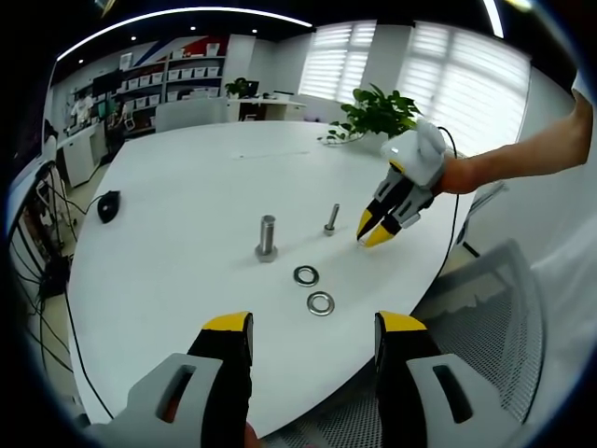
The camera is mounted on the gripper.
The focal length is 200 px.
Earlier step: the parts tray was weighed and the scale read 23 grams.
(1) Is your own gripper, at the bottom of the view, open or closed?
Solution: Open
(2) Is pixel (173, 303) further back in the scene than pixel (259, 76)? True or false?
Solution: false
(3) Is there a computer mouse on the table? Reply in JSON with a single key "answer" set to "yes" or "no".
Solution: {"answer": "yes"}
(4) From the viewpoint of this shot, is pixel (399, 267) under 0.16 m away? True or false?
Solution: false
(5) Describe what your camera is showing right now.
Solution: A white table in an office holds two bolts, two metal washers, a black mouse and a green plant, while a person's hand holds another gripper with yellow tips at the right.
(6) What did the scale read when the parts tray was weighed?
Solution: 23 grams
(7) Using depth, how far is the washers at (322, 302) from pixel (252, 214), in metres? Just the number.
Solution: 0.207
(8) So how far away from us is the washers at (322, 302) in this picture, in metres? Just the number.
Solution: 0.245
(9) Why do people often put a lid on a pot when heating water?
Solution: A lid traps heat and steam, so the water boils sooner and less energy is wasted.
